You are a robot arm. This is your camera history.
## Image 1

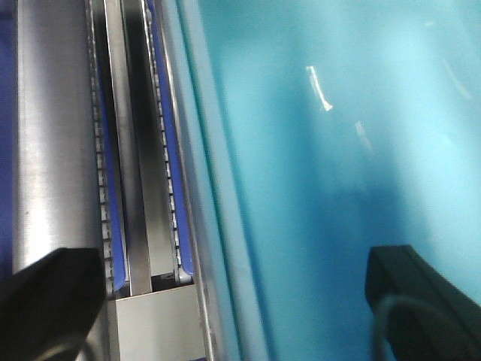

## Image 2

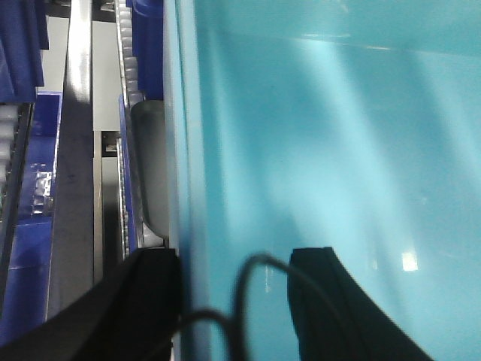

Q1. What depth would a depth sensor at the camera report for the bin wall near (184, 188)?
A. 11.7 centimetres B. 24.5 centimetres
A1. A.

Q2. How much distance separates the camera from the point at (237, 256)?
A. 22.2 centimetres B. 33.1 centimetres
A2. A.

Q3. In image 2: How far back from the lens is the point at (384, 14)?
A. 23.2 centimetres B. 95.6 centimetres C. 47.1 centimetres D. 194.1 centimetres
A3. A.

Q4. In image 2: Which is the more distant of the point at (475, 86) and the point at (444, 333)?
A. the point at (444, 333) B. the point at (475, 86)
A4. B.

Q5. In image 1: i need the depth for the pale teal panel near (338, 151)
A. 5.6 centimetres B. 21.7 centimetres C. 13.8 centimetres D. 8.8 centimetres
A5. B.

